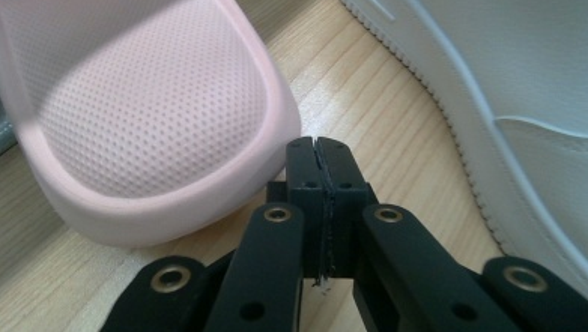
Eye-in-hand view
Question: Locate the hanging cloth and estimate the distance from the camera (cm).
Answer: This photo doesn't show any hanging cloth.

Question: Can the camera see the pink slide sandal right now?
Answer: yes

Question: Camera distance of the point at column 418, row 149?
Answer: The camera is 15.4 cm from the point at column 418, row 149.

